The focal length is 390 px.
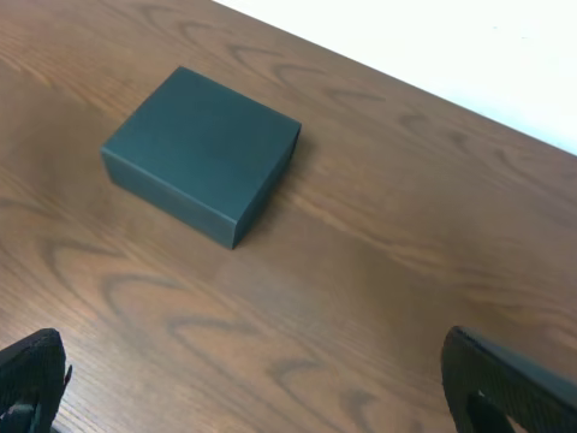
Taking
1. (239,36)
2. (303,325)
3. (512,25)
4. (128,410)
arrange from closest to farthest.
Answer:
(128,410)
(303,325)
(512,25)
(239,36)

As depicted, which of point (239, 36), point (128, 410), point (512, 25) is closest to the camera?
point (128, 410)

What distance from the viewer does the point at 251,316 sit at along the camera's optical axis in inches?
19.20

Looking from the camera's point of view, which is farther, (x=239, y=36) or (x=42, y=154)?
(x=239, y=36)

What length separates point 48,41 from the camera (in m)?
0.639

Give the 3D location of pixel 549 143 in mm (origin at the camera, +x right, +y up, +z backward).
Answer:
(459, 129, -736)

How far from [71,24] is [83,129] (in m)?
0.249

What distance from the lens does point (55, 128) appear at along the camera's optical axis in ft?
1.844

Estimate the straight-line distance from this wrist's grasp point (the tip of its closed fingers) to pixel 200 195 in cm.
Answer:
38.4

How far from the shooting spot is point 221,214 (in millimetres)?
456

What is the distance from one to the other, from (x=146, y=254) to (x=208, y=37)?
0.436 metres

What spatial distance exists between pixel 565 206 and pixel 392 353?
39.4 cm

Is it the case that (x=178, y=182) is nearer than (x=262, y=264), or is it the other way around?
(x=178, y=182)

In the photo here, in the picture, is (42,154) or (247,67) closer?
(42,154)

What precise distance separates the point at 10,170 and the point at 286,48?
51.0cm

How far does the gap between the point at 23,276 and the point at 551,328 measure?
27.18 inches

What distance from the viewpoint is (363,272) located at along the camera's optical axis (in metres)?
0.544

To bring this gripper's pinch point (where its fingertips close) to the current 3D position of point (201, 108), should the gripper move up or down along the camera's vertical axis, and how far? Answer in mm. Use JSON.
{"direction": "up", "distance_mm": 181}

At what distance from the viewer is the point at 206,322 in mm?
474

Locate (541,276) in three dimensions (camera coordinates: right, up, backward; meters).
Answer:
(0.357, -0.085, -0.592)

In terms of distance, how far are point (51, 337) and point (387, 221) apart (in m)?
0.541

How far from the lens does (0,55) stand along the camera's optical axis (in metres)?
0.607

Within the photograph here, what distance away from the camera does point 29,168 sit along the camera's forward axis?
523 millimetres

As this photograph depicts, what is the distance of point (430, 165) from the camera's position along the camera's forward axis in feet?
2.150

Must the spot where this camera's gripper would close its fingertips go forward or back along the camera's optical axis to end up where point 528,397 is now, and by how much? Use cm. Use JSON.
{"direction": "back", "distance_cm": 2.4}

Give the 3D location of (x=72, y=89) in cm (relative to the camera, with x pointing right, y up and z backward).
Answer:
(-35.2, 20.7, -60.0)

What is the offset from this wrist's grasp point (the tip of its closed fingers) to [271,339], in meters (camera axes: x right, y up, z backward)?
(-0.012, -0.117, -0.385)
